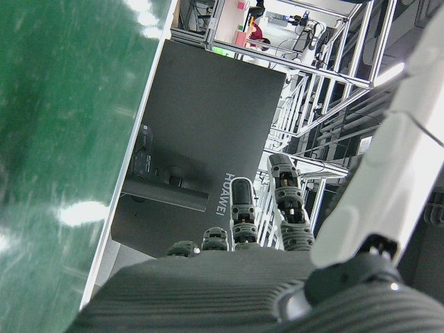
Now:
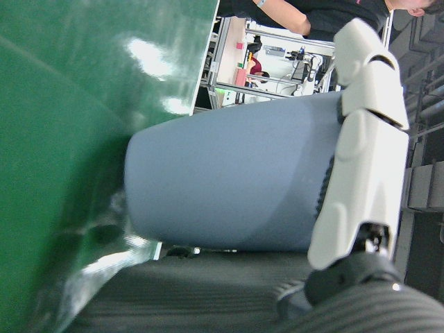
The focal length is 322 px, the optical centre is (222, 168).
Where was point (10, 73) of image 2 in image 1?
out of view
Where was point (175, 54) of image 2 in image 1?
out of view
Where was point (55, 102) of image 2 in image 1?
out of view
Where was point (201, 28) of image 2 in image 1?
out of view
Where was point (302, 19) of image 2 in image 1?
out of view
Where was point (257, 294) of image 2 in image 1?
on the gripper
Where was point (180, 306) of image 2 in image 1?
on the gripper
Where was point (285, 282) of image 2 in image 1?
on the gripper
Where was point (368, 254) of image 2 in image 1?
on the gripper
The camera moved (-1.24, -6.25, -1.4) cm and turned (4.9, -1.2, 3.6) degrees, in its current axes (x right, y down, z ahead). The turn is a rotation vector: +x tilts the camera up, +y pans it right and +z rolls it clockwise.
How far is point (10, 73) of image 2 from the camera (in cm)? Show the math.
In image 1: out of view, so can't triangulate
Estimated depth ≈ 8.9 cm
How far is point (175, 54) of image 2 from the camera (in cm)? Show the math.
In image 1: out of view, so can't triangulate
Estimated depth ≈ 22.0 cm
